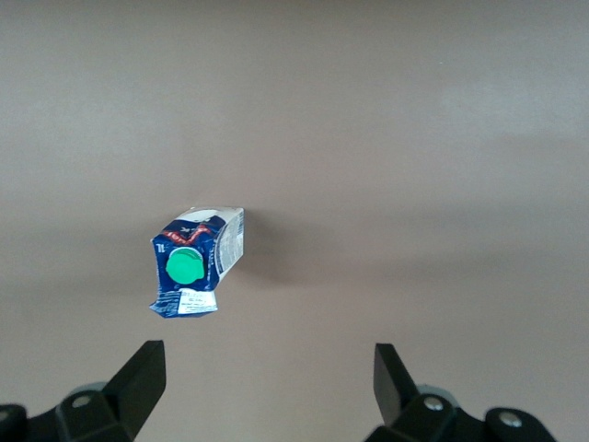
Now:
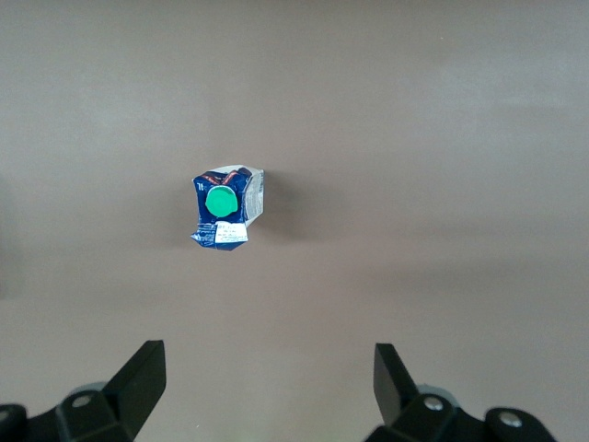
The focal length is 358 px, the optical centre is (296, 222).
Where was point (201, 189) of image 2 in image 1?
[161, 251]
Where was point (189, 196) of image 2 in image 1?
hidden
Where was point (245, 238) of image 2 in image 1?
[213, 306]
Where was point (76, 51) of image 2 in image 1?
[30, 77]
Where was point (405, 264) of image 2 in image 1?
[401, 309]
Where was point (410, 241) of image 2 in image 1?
[407, 285]
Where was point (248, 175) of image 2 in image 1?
[221, 225]
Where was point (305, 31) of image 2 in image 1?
[288, 55]
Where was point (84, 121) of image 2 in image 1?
[40, 154]
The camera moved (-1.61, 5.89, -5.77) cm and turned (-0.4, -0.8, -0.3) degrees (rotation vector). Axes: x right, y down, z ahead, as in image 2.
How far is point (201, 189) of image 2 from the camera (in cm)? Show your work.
In image 1: (161, 251)
Lens distortion: small
With the camera's turn undone = (161, 251) rotated by (0.4, 0.8, 0.3) degrees = (167, 248)
Disparity in y = 248 - 189 = 59 px
Pixels from centre = 248 - 222 = 26 px
Depth = (focal length * move down - pixels from centre * move ahead) / disparity = (358 * 5.89 - 26 * (-5.77)) / 59 = (2108.62 - (-150.02)) / 59 = 2258.64 / 59 = 38.3 cm
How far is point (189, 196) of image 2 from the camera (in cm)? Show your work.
In image 1: hidden, so can't triangulate
Depth ~ 57.6 cm
